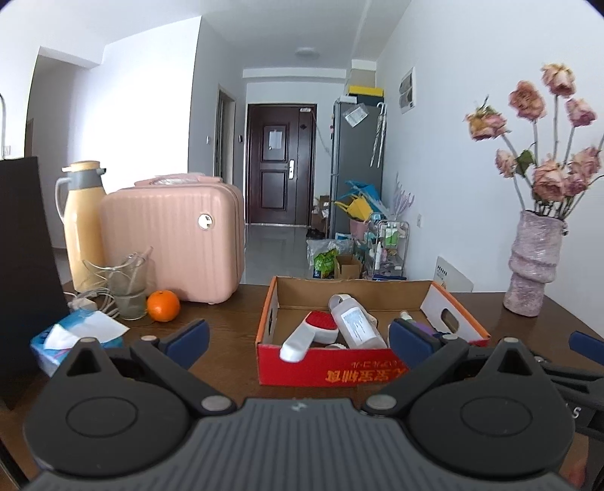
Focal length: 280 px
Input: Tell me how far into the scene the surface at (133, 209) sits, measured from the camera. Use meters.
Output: I'd estimate 0.48 m.
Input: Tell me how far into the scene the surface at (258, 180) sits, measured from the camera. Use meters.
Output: I'd estimate 4.73 m.
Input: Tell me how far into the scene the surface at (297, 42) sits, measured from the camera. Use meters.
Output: I'd estimate 2.92 m.
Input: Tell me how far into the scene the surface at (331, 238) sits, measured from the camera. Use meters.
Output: I'd estimate 3.01 m.
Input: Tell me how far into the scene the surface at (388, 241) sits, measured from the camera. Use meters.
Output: I'd estimate 1.96 m.
